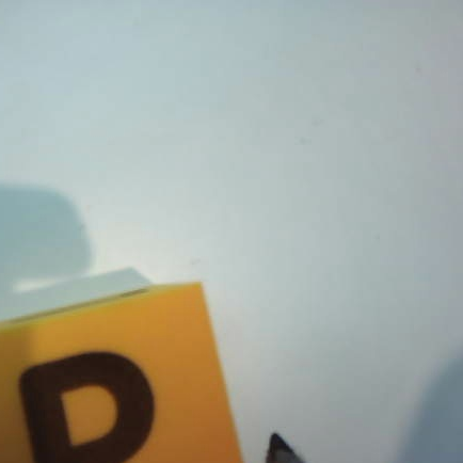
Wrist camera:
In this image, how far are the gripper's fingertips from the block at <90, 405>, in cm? 1.6
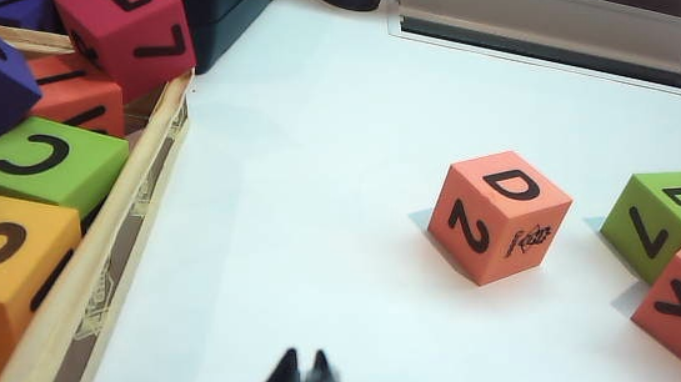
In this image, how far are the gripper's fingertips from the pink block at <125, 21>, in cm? 26.0
